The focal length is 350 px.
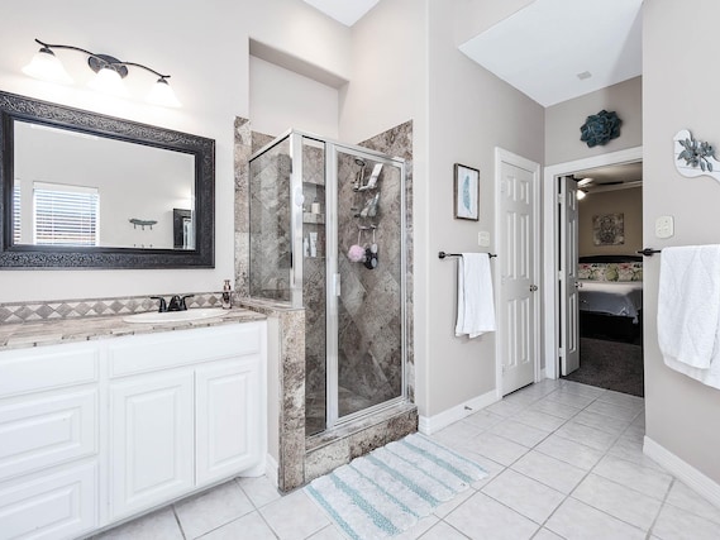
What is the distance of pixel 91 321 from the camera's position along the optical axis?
1.65 m

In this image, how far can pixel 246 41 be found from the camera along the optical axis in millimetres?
2358

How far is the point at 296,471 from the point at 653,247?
7.70ft

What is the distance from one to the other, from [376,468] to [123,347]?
1.45 m

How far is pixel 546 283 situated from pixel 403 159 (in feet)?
6.84

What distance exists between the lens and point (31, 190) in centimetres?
167

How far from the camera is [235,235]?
2.29 meters

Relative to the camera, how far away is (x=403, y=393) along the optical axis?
2517mm

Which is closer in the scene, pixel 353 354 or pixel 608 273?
pixel 353 354

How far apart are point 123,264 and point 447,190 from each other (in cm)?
210

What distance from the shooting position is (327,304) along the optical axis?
87.2 inches

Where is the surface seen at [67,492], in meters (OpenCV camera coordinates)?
(-1.14, 0.87, 1.33)

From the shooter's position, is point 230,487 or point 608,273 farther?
point 608,273

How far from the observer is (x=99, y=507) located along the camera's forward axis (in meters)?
1.40

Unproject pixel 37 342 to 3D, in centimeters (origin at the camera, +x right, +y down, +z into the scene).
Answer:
(-118, 26, 125)

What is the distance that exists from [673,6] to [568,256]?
7.33 ft

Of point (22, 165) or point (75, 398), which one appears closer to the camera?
point (75, 398)

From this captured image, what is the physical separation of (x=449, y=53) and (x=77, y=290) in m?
2.80

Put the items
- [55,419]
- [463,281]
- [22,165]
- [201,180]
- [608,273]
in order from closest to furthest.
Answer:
[55,419]
[22,165]
[201,180]
[463,281]
[608,273]

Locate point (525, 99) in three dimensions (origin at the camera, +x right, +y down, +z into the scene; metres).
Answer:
(1.55, -1.60, 3.26)

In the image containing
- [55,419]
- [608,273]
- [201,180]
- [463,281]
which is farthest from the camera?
[608,273]

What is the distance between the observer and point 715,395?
5.46 ft

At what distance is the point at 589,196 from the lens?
23.3 feet
